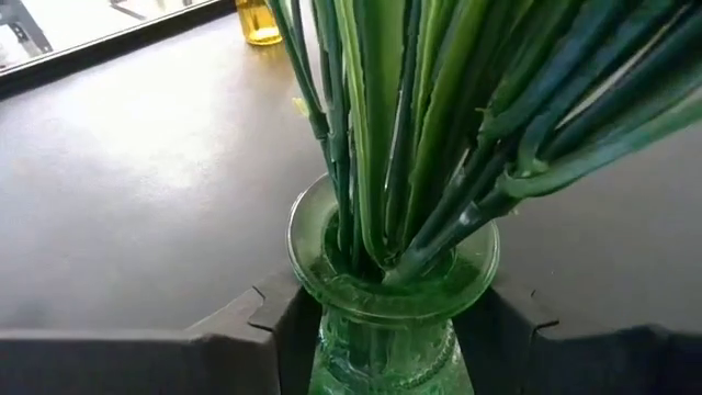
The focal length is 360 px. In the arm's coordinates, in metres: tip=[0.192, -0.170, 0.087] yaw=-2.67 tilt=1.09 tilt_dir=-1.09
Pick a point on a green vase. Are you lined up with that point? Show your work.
Green vase: pixel (391, 296)
Spot straight below the gripper: (386, 262)
Error right in the picture ≈ -0.001 m
Error up in the picture ≈ -0.022 m
Picture right, in the arm's axes = (cos(yaw), sin(yaw)) = (cos(-2.67), sin(-2.67)) = (-0.891, -0.454)
Picture up, in the arm's axes = (-sin(yaw), cos(yaw)) = (0.454, -0.891)
Move = error right × picture right + error up × picture up = -0.001 × (-0.891, -0.454) + (-0.022) × (0.454, -0.891) = (-0.009, 0.020) m
Goal = tip + move = (0.192, -0.170) + (-0.009, 0.020) = (0.183, -0.150) m
Length of the move = √((-0.009)² + 0.020²) = 0.022 m
Lined up (within 0.02 m)? 0.022 ≥ 0.02, so no
